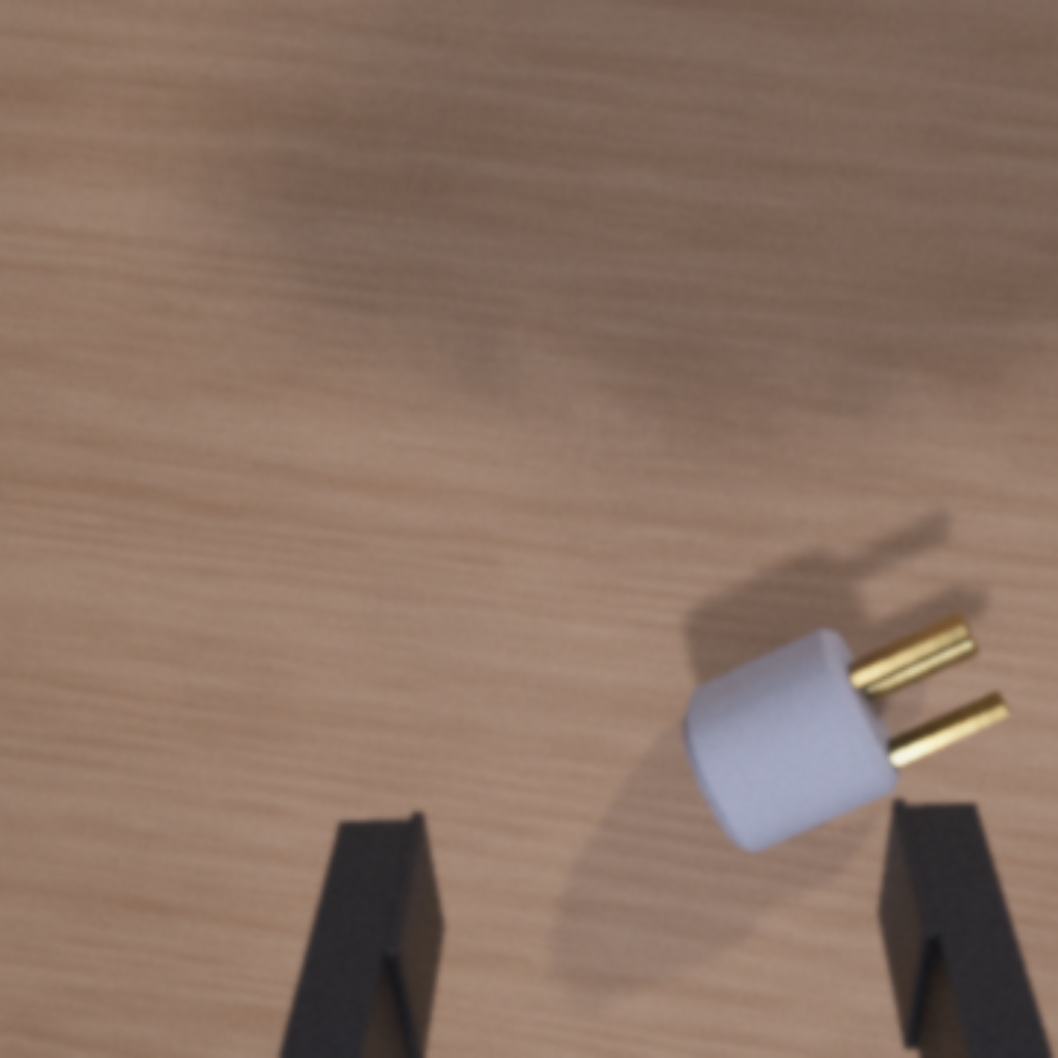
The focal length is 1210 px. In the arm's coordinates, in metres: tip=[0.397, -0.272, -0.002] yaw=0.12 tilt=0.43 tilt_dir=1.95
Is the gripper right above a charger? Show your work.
Charger: pixel (815, 730)
Spot straight below the gripper: (711, 634)
Gap right in the image: about 0.016 m
Gap up in the image: about -0.005 m
Image right, in the arm's axes = (cos(yaw), sin(yaw)) = (cos(0.12), sin(0.12)) = (0.993, 0.120)
Image up, in the arm's axes = (-sin(yaw), cos(yaw)) = (-0.120, 0.993)
Move = gap right * image right + gap up * image up = 0.016 * (0.993, 0.120) + (-0.005) * (-0.120, 0.993) = (0.016, -0.003) m
New position = tip + move = (0.397, -0.272) + (0.016, -0.003) = (0.413, -0.275) m
Distance to move = sqrt(0.016^2 + (-0.003)^2) = 0.016 m
Lined up (within 0.02 m)? 0.016 < 0.02, so yes
